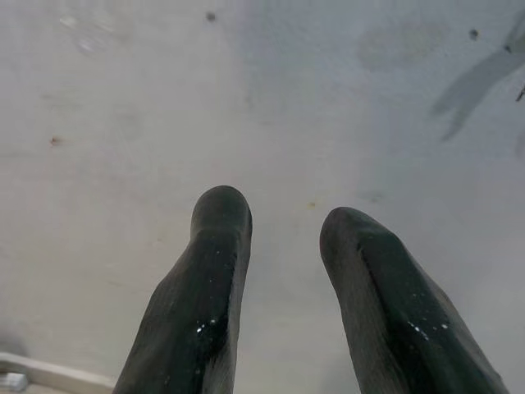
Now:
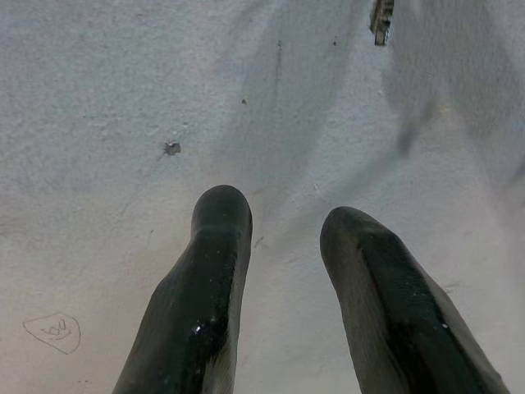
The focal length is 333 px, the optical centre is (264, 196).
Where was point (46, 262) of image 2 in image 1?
[99, 60]
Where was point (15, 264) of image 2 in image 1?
[85, 57]
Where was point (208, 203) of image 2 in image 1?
on the gripper
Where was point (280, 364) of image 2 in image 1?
hidden
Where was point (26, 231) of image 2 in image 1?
[94, 36]
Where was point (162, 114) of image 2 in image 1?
out of view
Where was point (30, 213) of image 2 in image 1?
[97, 26]
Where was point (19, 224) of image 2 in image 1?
[91, 31]
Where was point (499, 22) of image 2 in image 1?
out of view
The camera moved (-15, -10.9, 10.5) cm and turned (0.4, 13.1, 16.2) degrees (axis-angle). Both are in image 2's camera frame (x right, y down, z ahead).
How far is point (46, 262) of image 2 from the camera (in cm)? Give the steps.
Match in image 1: (99, 60)
Lens distortion: small
Without the rotation = (99, 60) rotated by (-0.4, -13.1, -16.2) degrees = (-48, 111)
Parallax in y = 111 - 262 = -151 px
Pixels from centre = 111 - 196 = -85 px
Depth = (focal length * move down - pixels from centre * move ahead) / parallax = (333 * (-10.9) - (-85) * 10.5) / (-151) = (-3629.7 - (-892.5)) / (-151) = -2737.2 / (-151) = 18.1 cm
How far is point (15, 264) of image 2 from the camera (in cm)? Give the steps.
Match in image 1: (85, 57)
Lens distortion: small
Without the rotation = (85, 57) rotated by (-0.4, -13.1, -16.2) degrees = (-68, 112)
Parallax in y = 112 - 264 = -152 px
Pixels from centre = 112 - 196 = -84 px
Depth = (focal length * move down - pixels from centre * move ahead) / parallax = (333 * (-10.9) - (-84) * 10.5) / (-152) = (-3629.7 - (-882)) / (-152) = -2747.7 / (-152) = 18.1 cm
